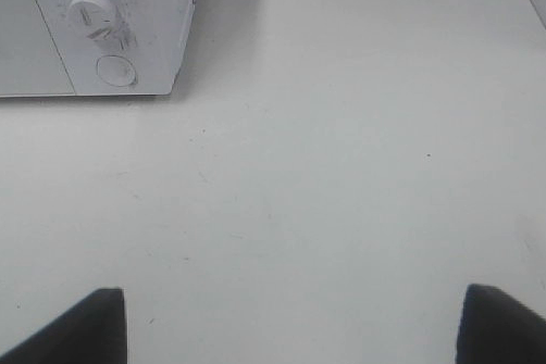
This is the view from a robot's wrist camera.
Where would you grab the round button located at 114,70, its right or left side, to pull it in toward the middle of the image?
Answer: right
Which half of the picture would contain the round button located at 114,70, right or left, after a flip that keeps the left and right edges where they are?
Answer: left
